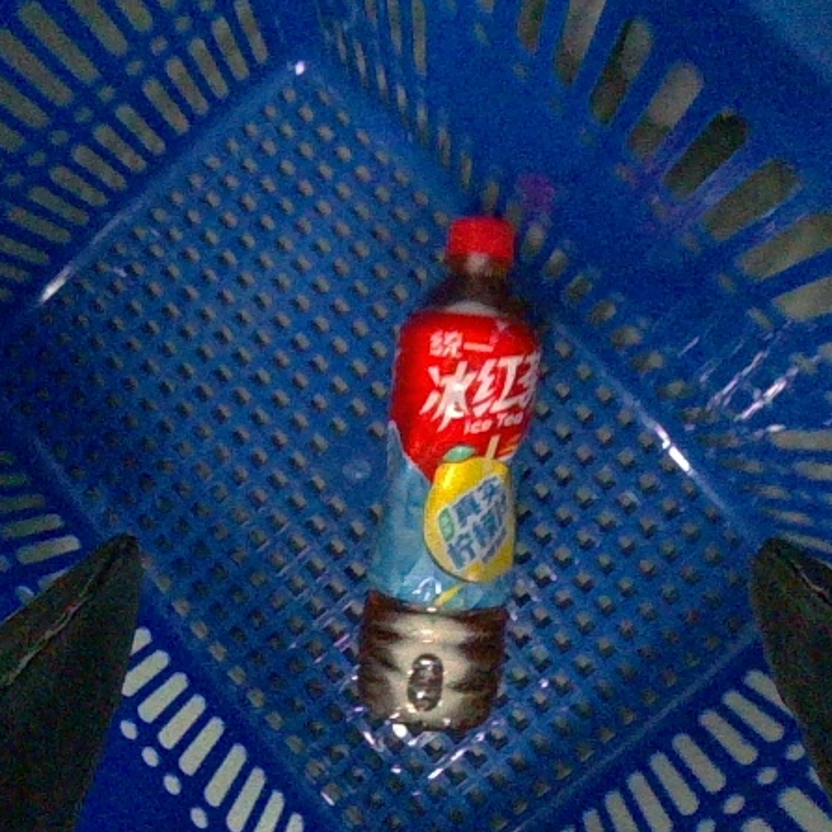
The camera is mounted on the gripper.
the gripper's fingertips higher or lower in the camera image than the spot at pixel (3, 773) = higher
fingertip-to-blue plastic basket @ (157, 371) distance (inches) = 12.3
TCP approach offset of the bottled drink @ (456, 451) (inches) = 7.0
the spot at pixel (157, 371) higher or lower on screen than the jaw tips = higher
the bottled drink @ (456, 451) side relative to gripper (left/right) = right
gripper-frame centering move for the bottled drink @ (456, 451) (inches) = right 0.9, down 4.0
